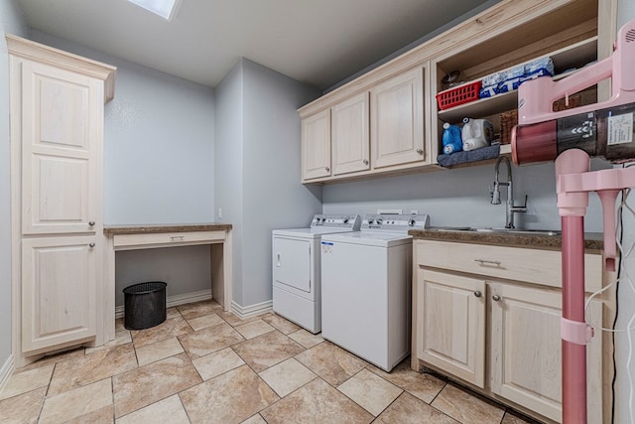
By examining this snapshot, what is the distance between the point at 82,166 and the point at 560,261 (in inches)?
112

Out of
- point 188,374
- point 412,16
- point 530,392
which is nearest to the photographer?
point 530,392

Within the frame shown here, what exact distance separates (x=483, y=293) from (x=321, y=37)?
2220 millimetres

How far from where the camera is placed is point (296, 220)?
9.56 ft

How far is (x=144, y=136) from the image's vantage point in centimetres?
269

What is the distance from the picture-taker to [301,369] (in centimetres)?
169

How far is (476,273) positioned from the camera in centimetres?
138

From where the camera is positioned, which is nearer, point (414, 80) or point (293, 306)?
point (414, 80)

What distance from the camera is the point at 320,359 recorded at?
180 cm

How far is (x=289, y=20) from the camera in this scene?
2055 mm

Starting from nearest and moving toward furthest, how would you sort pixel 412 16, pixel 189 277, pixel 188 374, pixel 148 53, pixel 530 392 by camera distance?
pixel 530 392
pixel 188 374
pixel 412 16
pixel 148 53
pixel 189 277

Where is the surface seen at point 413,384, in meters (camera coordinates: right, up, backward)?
(0.55, -0.98, -1.53)

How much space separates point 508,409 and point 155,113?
11.7 ft

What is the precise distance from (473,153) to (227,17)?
6.57ft

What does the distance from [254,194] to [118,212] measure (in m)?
1.30

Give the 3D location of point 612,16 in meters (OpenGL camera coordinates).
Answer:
(1.25, 0.83, -1.14)

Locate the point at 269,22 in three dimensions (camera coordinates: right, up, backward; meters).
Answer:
(-0.37, 1.46, -2.08)

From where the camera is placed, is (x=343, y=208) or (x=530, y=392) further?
(x=343, y=208)

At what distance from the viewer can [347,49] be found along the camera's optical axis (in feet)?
7.89

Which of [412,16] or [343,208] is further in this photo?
[343,208]

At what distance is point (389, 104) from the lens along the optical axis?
2.08m

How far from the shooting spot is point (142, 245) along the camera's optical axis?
7.20 feet

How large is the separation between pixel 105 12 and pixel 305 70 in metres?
1.63
